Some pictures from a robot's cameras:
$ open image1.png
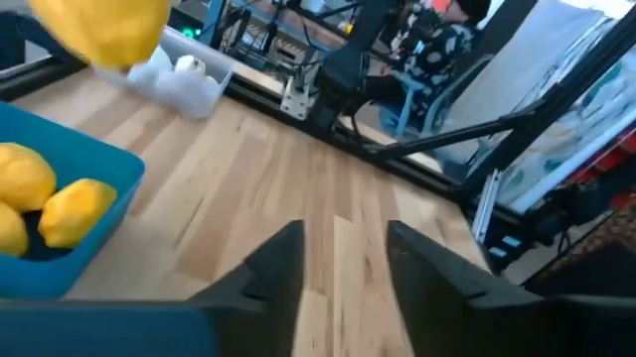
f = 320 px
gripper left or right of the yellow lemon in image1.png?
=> right
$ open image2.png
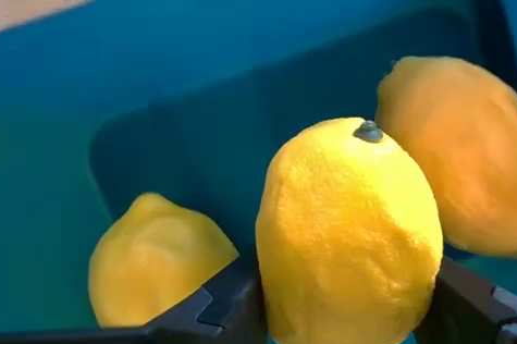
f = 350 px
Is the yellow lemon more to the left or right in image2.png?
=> right
